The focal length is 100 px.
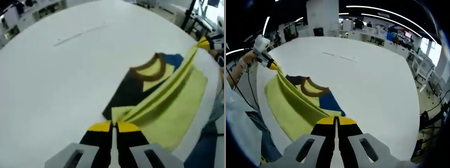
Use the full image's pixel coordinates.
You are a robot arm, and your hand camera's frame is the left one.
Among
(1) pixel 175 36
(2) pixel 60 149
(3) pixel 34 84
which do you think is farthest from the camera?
(1) pixel 175 36

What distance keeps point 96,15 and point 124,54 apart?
38.6cm

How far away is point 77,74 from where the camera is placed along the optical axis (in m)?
0.25

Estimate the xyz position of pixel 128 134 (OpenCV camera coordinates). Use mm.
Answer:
(16, 49, 82)

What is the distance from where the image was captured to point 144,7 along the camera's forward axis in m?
2.50

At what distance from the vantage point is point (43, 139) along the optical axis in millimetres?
156

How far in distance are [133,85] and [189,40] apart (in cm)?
51.3

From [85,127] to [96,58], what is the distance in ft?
0.63

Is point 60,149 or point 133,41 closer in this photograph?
point 60,149

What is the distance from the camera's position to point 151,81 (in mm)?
239

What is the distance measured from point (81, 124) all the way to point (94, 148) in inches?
5.55

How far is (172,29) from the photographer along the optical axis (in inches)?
16.75

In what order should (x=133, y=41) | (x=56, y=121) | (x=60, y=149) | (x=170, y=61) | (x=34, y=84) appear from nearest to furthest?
(x=60, y=149) → (x=56, y=121) → (x=34, y=84) → (x=170, y=61) → (x=133, y=41)

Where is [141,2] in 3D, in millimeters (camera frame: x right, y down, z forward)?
(994, -2733, 2239)

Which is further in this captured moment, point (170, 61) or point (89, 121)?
point (170, 61)

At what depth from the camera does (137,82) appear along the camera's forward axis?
23.5cm

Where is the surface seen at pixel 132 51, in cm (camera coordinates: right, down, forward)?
(6.7, -10.5, 29.6)

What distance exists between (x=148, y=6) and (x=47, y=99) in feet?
11.85

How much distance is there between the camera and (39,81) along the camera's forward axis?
0.23 meters

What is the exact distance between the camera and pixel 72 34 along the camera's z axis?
0.35 meters

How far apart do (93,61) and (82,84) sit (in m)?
0.08

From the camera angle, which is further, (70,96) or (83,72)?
(83,72)

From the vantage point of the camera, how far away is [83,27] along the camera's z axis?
37.7 cm
